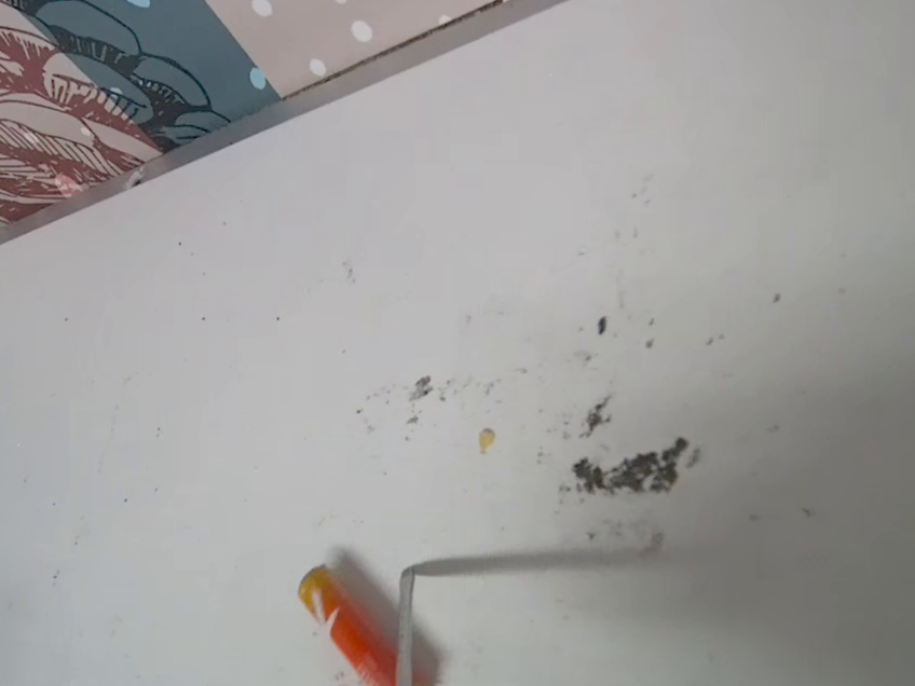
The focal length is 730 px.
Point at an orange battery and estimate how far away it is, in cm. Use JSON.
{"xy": [362, 632], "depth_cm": 17.9}
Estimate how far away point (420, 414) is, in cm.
19.7
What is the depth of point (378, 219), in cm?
23.5
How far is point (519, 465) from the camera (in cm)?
17.4
